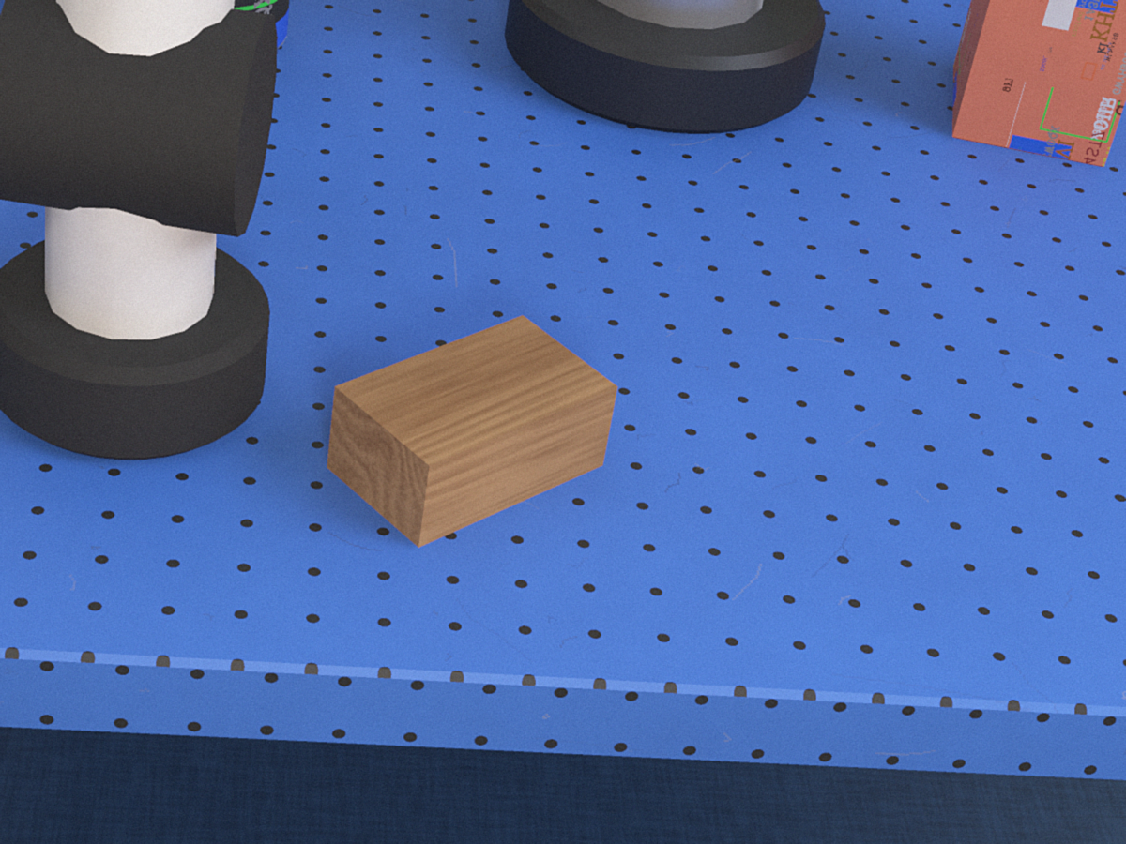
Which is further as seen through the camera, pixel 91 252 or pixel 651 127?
pixel 651 127

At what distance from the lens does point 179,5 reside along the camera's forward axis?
0.62m

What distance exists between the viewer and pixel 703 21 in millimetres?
897

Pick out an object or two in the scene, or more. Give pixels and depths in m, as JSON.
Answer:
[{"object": "block", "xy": [469, 429], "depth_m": 0.667}]

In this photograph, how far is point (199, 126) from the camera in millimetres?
622

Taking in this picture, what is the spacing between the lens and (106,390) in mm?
662

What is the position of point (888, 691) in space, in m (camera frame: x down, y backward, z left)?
(0.078, -0.646, -0.094)

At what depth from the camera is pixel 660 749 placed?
2.129 feet

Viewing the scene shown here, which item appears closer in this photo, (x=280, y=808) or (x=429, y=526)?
(x=429, y=526)

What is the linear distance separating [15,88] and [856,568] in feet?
0.95

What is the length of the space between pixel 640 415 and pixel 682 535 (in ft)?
0.20

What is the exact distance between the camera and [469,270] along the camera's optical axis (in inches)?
31.31

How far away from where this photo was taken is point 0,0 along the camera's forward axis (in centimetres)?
90.9

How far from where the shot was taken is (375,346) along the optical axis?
2.459 ft

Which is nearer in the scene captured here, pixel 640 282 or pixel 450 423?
pixel 450 423

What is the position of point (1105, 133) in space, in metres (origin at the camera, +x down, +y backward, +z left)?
(-0.119, -0.917, -0.223)

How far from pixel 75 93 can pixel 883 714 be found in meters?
0.29

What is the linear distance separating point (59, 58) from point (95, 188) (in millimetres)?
38
